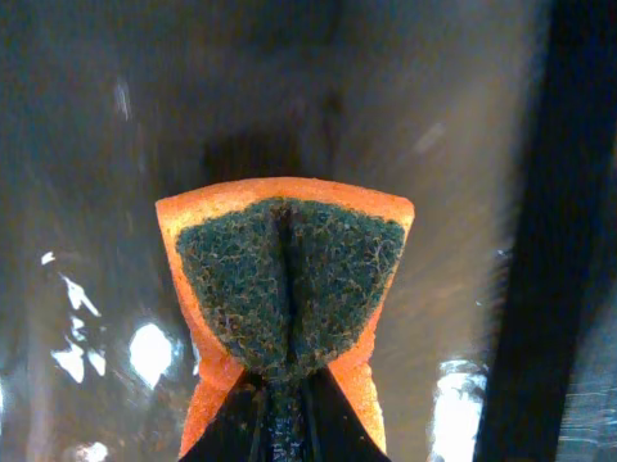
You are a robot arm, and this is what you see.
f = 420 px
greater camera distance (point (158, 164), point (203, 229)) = point (158, 164)
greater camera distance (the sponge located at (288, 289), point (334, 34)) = point (334, 34)
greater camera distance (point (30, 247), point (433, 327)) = point (433, 327)
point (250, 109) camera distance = 13.9 centimetres
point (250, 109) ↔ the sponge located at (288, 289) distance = 7.5 centimetres
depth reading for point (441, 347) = 16.0 centimetres
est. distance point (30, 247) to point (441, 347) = 15.0 centimetres
